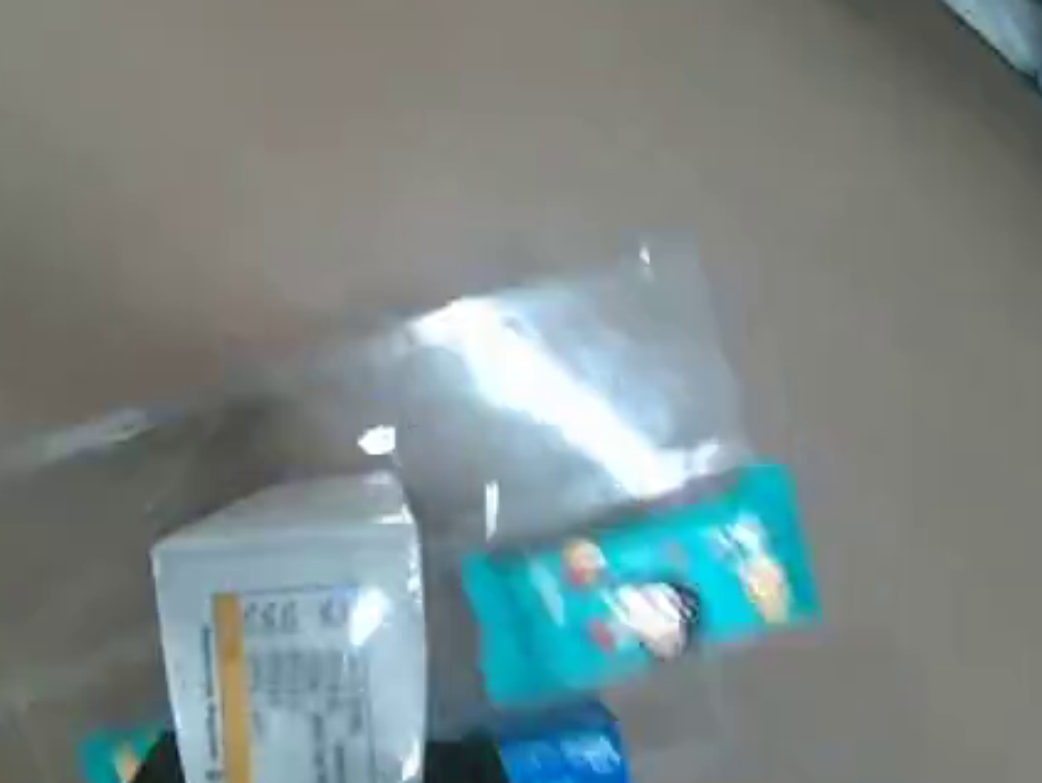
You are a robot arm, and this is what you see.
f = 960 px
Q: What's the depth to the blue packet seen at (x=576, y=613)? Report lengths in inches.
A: 13.4 inches
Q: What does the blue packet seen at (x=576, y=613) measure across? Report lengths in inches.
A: 2.1 inches
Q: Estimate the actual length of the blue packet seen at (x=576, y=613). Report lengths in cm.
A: 12.0 centimeters
